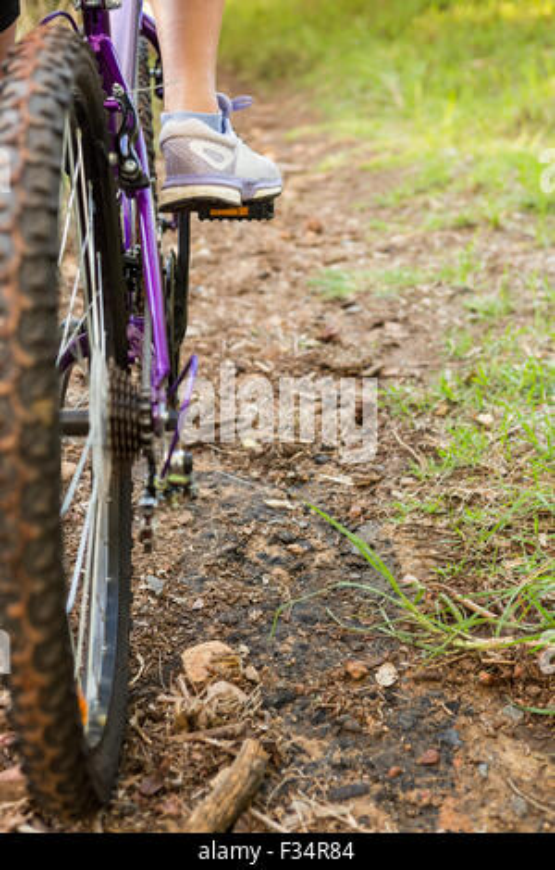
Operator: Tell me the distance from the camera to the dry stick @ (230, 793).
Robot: 129 centimetres
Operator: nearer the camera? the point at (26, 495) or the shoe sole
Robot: The point at (26, 495)
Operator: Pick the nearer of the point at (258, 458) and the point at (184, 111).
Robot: The point at (184, 111)
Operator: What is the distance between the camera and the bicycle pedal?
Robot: 164 centimetres
